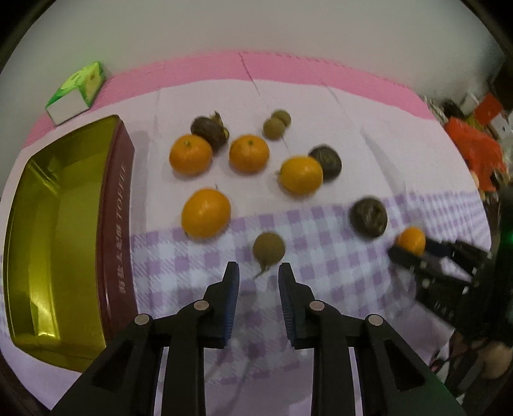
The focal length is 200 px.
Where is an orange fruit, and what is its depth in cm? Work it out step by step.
Location: (207, 211)
Endpoints: (206, 188), (206, 238)
Size in the image = 238 - 188 = 50 px
Physical size ≈ 3.8 cm
Depth = focal length · physical size / size in the image = 200 · 3.8 / 50 = 15.2 cm
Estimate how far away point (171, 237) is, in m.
0.157
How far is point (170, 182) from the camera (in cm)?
17.8
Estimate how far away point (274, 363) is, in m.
0.126
